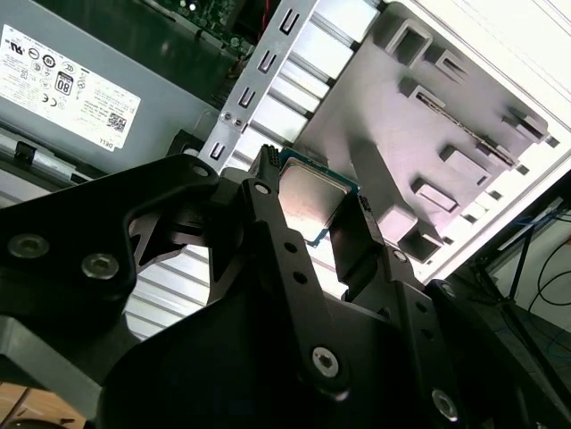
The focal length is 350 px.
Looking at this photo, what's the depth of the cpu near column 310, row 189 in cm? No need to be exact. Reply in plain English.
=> 15 cm from the camera.
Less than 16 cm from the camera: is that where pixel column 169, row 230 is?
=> Yes.
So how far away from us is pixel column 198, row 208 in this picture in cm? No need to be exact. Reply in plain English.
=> Somewhere near 11 cm.
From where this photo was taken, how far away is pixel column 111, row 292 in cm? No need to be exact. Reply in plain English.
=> 6 cm from the camera.
